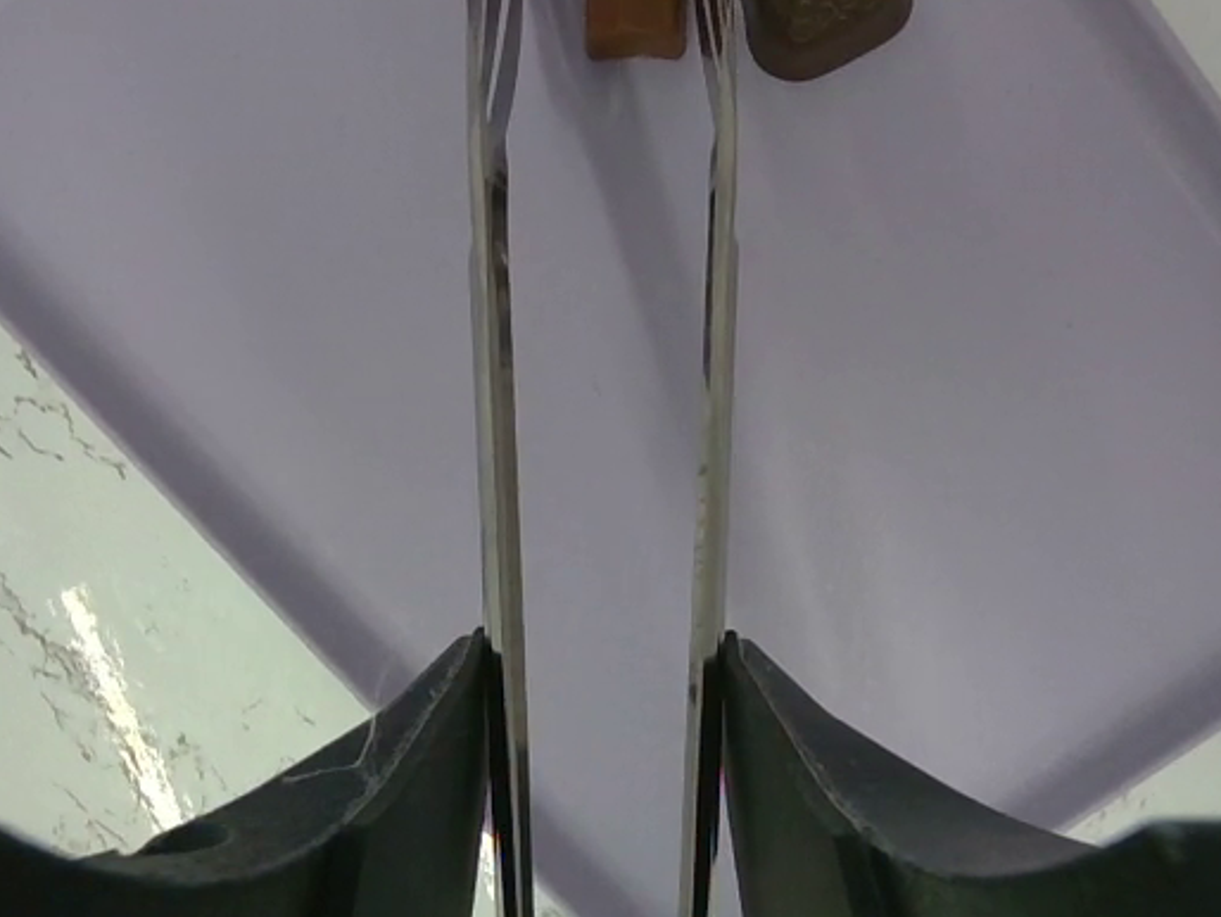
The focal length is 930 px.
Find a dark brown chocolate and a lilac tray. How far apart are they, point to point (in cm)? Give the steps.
Dark brown chocolate: pixel (818, 13), depth: about 17.6 cm
Lilac tray: pixel (1060, 405), depth: about 20.3 cm
Offset in the image plane: about 9.3 cm
Depth offset = 20.3 - 17.6 = 2.7 cm
Total distance = sqrt(offset in the image plane^2 + depth offset^2) = sqrt(9.3^2 + 2.7^2) = 9.7 cm
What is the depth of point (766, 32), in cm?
18.2
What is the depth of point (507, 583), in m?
0.223
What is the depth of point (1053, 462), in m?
0.206
